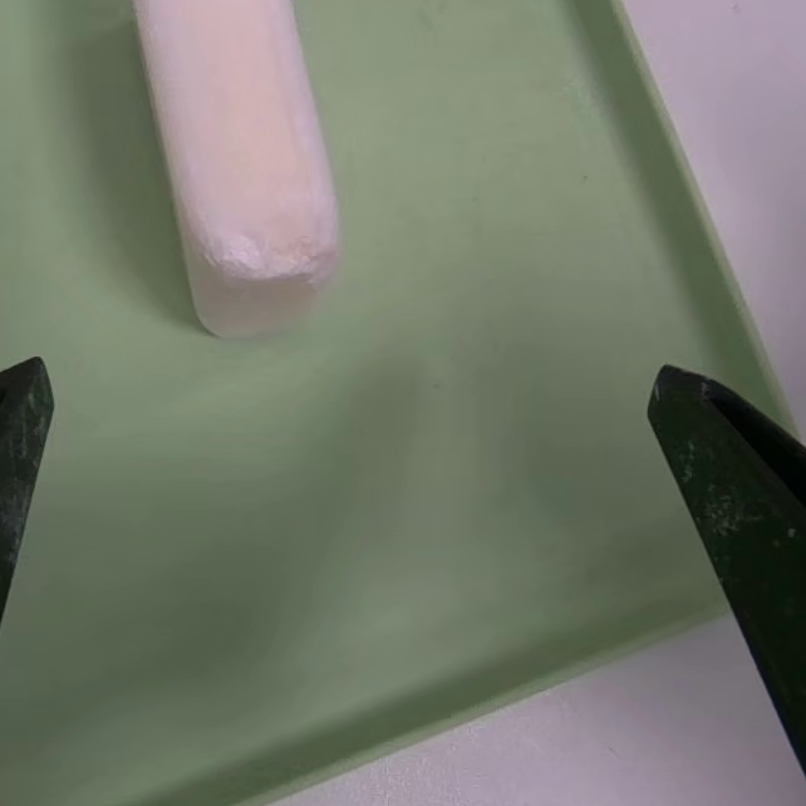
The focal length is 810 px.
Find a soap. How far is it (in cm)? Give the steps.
Position in the image: (215, 15)
Edges: (163, 151), (318, 119)
Apparent size = √((318 - 163)² + (151 - 119)²) = 158 px
True size ≈ 2.7 cm
Distance = focal length · true size / apparent size = 810 · 2.7 / 158 = 13.8 cm
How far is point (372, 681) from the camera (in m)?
0.187
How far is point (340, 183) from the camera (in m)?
0.198
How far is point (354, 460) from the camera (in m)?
0.192
